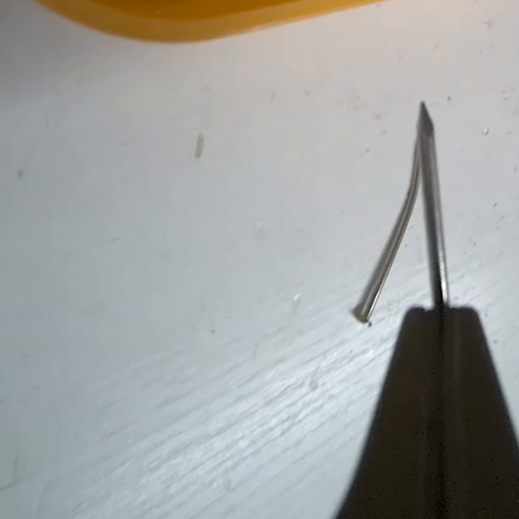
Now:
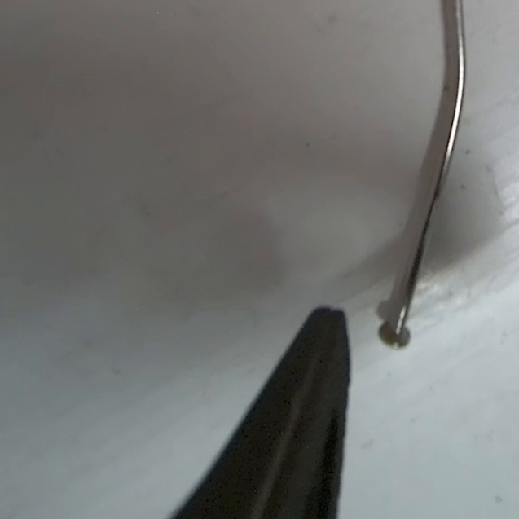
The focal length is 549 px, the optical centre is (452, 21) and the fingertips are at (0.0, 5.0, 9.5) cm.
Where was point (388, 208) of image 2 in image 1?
[372, 252]
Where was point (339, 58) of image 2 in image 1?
[367, 168]
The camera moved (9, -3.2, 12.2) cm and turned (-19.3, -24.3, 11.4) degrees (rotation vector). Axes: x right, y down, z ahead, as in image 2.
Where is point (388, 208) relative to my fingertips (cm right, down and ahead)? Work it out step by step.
In image 1: (372, 252)
Lens distortion: small
Corrected for the turn = (372, 252) rotated by (19.3, 24.3, -11.4) degrees = (635, 46)
Parallax in x = 635 − 388 = 247 px
Pixels from centre = 635 − 452 = 183 px
Depth = (focal length × move right − pixels from centre × move ahead) / parallax = (549 × 9 − 183 × 12.2) / 247 = (4941 − 2232.6) / 247 = 2708.4 / 247 = 11.0 cm
Right of the camera ≈ -1.3 cm
Down from the camera ≈ 3.5 cm
Offset = (right, down, depth) − fingertips = (-1.3, 3.5, 11.0) − (0.0, 5.0, 9.5) = (-1.3, -1.5, 1.5) cm
Between the fingers? no
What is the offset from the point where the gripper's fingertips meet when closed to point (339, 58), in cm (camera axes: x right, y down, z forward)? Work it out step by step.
In image 1: (367, 168)
Lens distortion: small
Corrected for the turn = (367, 168) rotated by (19.3, 24.3, -11.4) degrees = (616, -30)
Parallax in x = 616 − 339 = 277 px
Pixels from centre = 616 − 452 = 164 px
Depth = (focal length × move right − pixels from centre × move ahead) / parallax = (549 × 9 − 164 × 12.2) / 277 = (4941 − 2000.8) / 277 = 2940.2 / 277 = 10.6 cm
Right of the camera = (x − centre x) × depth / focal length = (339 − 452) × 10.6 / 549 = -2.2 cm
Down from the camera = (y − centre y) × depth / focal length = (58 − 21) × 10.6 / 549 = 0.7 cm
Offset = (right, down, depth) − fingertips = (-2.2, 0.7, 10.6) − (0.0, 5.0, 9.5) = (-2.2, -4.3, 1.1) cm
Between the fingers? no
